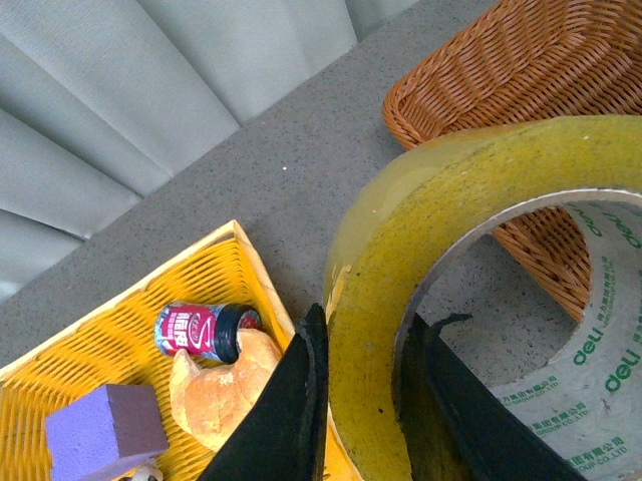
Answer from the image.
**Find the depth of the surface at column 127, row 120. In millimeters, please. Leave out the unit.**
371

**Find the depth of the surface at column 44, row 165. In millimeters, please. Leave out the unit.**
363

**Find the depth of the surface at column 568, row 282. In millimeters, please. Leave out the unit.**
242

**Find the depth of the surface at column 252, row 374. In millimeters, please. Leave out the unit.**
286

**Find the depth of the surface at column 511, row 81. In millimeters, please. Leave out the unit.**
361

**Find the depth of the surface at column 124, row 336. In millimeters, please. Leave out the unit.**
373

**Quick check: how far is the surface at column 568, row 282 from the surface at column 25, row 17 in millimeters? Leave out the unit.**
394

